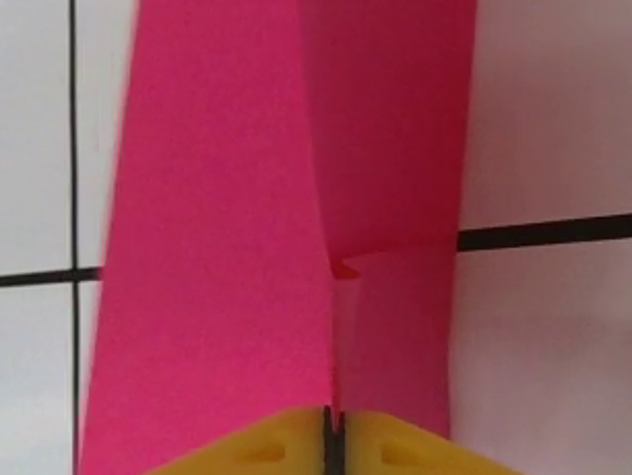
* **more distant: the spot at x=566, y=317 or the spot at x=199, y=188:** The spot at x=199, y=188
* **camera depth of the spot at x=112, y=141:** 0.23 meters
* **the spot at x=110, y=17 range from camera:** 0.23 meters
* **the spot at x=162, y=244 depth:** 0.21 meters
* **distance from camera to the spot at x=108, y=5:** 0.24 meters
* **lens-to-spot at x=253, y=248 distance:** 0.19 meters
